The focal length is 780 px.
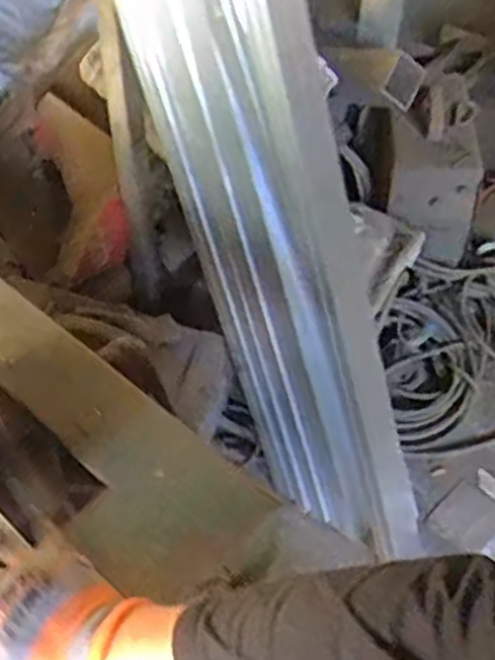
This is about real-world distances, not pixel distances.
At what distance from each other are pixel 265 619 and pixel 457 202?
1699mm

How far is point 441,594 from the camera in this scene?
0.38 m

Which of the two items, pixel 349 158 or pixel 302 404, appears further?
pixel 349 158

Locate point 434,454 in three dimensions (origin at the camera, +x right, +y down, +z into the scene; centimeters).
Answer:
(39.4, 26.4, 166.9)

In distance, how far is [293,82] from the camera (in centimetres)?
112.4

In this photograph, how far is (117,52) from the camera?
1328mm

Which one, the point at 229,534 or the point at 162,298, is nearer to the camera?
the point at 229,534

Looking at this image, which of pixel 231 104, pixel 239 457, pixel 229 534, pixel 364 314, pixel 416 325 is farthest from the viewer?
pixel 416 325

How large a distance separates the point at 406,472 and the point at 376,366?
1.087ft

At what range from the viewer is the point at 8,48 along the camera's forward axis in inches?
86.02

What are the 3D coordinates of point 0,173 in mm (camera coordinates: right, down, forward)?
(-559, -352, 1774)

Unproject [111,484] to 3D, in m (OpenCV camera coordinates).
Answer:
(-0.134, 0.153, 0.759)

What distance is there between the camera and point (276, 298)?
1382 mm

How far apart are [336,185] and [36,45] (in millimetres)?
1279

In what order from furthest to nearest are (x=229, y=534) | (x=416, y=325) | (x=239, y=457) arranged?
(x=416, y=325)
(x=239, y=457)
(x=229, y=534)

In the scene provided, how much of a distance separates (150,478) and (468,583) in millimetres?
442

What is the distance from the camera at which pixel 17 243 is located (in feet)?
5.80

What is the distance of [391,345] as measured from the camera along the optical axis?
187.0 cm

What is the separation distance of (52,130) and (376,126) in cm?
83.9

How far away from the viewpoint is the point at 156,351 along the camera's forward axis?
4.883 feet

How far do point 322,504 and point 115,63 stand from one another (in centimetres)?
92.4

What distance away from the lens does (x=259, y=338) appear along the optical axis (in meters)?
1.45
